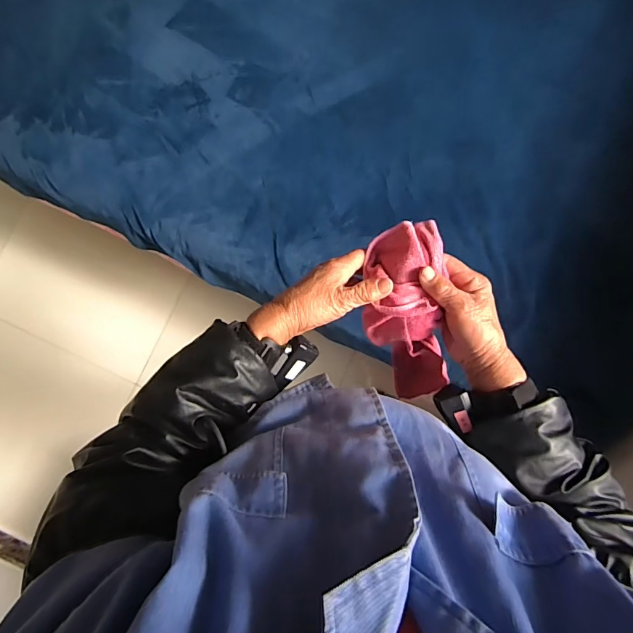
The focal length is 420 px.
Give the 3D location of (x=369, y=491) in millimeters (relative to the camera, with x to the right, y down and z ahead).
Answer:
(35, 115, 280)

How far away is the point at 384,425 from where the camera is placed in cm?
36.7

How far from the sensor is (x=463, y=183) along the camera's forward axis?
37.09 inches

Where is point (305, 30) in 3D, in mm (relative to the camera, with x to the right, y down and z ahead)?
(-26, -652, 965)

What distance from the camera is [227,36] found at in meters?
0.984

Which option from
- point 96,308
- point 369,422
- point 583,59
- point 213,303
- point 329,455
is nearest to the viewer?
point 329,455

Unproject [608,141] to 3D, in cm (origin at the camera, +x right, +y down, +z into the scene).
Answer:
(64.6, -38.8, 93.8)

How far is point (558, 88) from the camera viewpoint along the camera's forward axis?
3.069 ft

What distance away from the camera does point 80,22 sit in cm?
95.9

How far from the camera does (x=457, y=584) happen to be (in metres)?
0.240

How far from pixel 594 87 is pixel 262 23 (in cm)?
75.8

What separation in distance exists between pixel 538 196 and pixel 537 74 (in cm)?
27.6

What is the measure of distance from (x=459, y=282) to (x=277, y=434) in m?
0.237

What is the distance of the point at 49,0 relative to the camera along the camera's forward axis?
96.0cm

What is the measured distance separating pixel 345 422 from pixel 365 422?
0.060 ft

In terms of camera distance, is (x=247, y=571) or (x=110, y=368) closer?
(x=247, y=571)

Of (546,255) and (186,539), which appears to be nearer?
(186,539)

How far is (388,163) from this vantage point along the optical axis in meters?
0.941

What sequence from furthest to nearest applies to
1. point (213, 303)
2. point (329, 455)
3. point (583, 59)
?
point (213, 303), point (583, 59), point (329, 455)

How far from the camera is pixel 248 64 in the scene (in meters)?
0.974

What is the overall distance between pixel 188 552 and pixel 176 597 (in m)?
0.023

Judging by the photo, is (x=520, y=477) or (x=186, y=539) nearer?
(x=186, y=539)

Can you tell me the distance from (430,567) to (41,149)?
1100 mm
